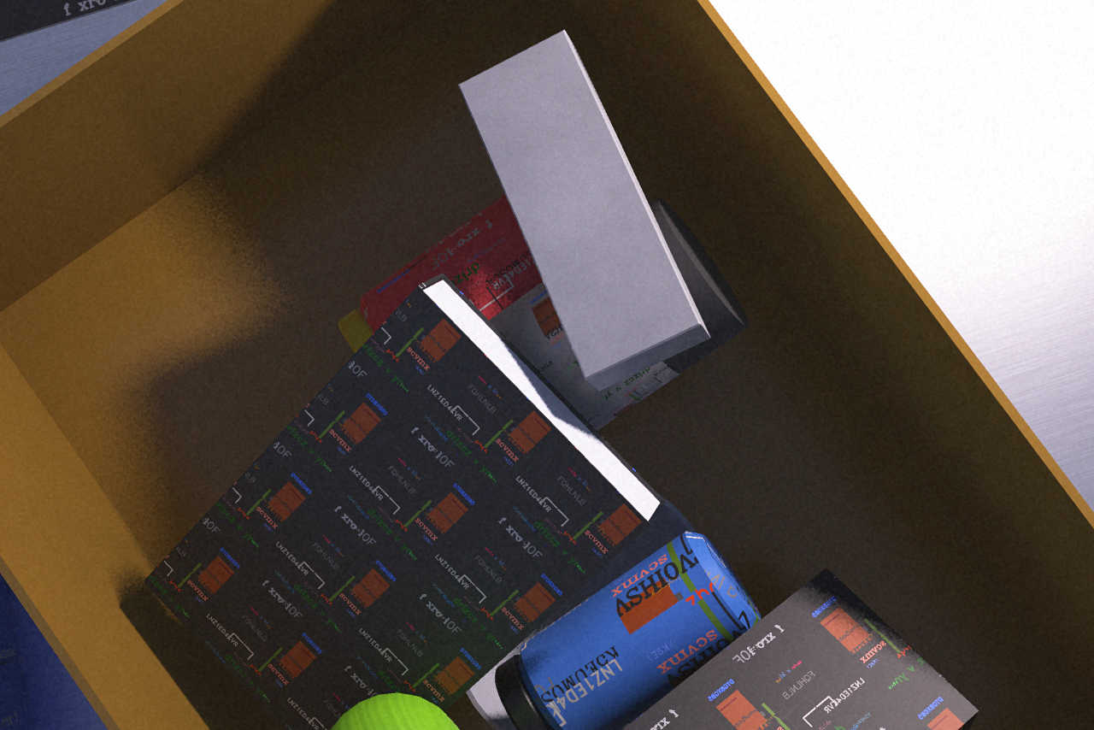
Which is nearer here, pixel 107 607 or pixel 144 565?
pixel 107 607

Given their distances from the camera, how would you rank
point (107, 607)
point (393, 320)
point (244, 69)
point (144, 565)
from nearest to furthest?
1. point (393, 320)
2. point (107, 607)
3. point (244, 69)
4. point (144, 565)

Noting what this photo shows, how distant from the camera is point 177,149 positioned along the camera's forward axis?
2.696 feet

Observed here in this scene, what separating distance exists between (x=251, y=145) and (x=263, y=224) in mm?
48

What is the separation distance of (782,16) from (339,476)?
405 mm

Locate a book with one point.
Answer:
(404, 523)

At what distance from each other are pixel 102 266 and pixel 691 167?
0.352 m

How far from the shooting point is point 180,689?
29.53 inches

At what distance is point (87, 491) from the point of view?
833 millimetres

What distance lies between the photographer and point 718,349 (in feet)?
2.854

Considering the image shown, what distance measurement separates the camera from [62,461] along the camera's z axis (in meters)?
0.827

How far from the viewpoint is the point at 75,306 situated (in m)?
0.871

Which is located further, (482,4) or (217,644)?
(482,4)

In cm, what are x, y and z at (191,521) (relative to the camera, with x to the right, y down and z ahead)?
(-20.6, 9.0, 86.0)

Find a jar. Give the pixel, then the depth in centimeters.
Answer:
(628,641), 72.6 centimeters

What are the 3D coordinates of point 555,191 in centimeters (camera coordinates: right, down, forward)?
(0.4, -7.9, 67.9)

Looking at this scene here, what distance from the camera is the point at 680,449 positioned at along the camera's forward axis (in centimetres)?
86.5

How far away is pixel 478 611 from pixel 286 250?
28.7 centimetres

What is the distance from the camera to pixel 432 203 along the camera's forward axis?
2.877 feet
